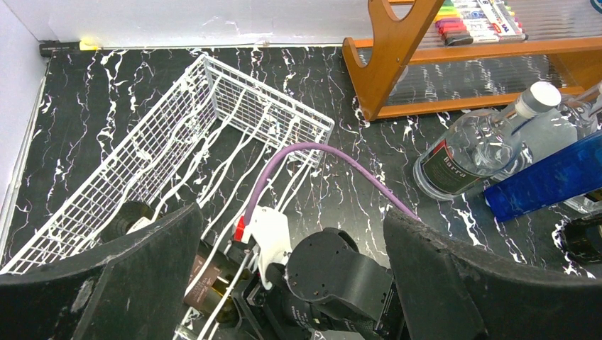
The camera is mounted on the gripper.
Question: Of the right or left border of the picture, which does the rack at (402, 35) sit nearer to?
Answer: right

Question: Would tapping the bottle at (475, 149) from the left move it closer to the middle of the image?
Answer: no

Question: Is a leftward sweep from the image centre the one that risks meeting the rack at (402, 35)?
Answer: no

